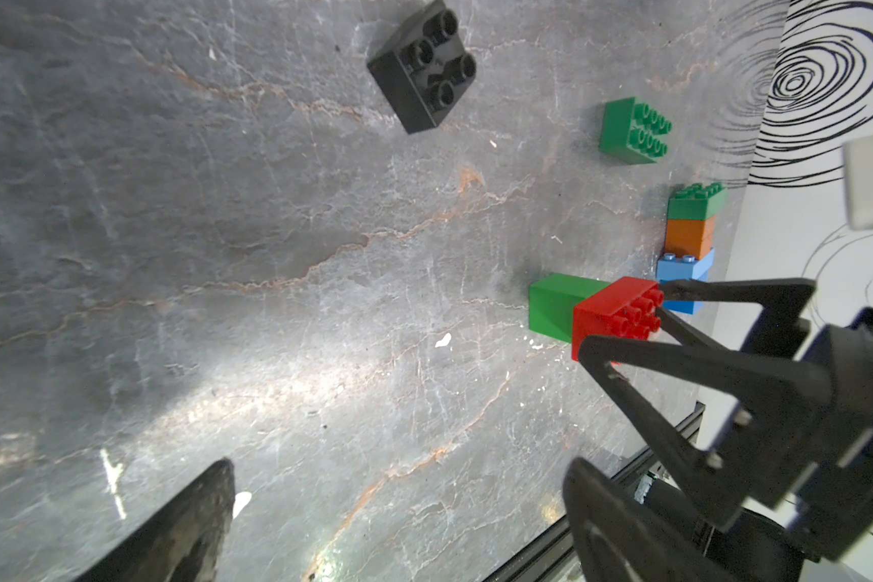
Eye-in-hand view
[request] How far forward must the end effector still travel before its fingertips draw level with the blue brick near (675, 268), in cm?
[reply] 25.6 centimeters
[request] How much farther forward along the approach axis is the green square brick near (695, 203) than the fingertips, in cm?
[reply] 27.0 centimeters
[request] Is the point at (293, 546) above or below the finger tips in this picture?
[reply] below
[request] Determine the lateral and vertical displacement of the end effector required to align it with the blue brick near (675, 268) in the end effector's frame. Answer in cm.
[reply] 28.8 centimeters to the right and 5.9 centimeters down
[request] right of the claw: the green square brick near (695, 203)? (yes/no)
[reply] yes
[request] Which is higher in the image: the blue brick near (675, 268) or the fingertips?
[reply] the blue brick near (675, 268)
